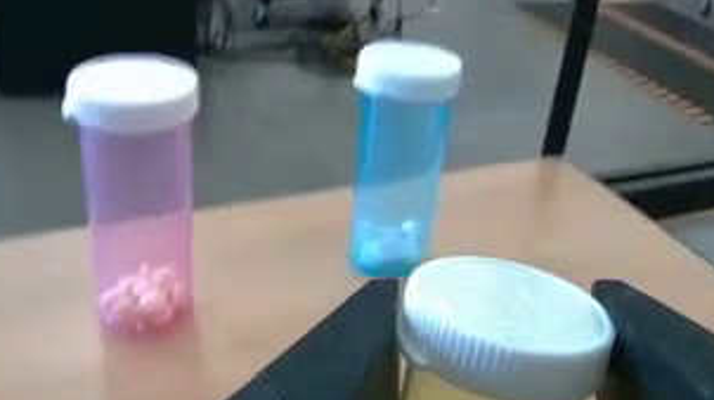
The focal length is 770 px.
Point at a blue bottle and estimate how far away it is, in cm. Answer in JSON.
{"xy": [403, 155], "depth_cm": 20.0}
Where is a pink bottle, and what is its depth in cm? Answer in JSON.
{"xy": [138, 197], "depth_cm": 16.7}
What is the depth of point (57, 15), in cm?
209.5
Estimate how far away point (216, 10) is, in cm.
270.8
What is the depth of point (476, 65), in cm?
276.0
